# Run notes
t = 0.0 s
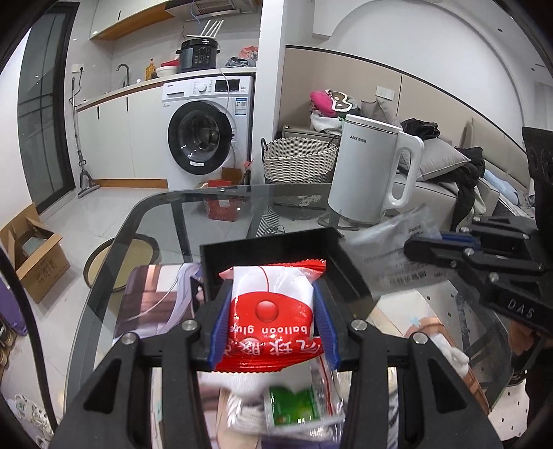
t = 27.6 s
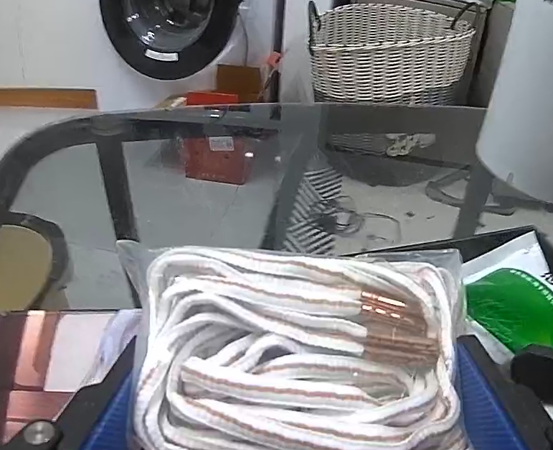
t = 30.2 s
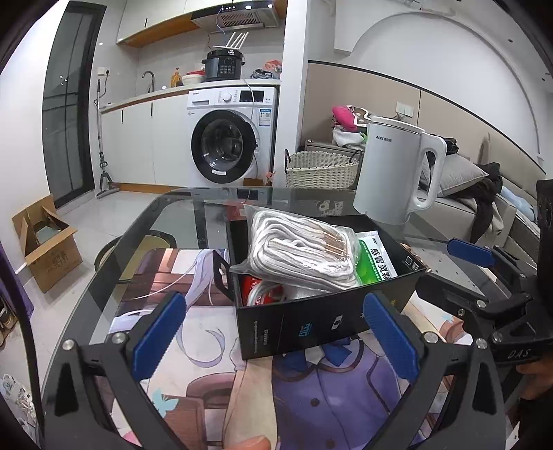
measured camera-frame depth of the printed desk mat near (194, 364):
0.14 m.
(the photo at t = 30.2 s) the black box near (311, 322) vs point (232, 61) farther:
Point (232, 61).
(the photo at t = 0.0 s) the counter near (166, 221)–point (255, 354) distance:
0.45 m.
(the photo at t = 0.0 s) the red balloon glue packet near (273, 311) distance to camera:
0.10 m.
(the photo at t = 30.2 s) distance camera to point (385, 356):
0.16 m.
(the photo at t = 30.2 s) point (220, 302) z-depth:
0.21 m.
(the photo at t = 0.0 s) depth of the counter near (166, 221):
0.46 m.
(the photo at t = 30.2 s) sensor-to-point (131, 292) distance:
0.20 m.
